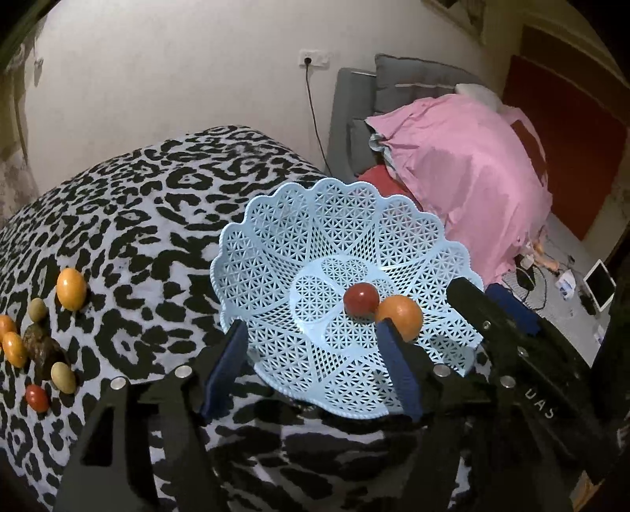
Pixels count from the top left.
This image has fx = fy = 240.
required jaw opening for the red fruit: 2.9 cm
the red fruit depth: 18.5 cm
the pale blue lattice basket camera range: 20.5 cm
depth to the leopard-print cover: 24.5 cm
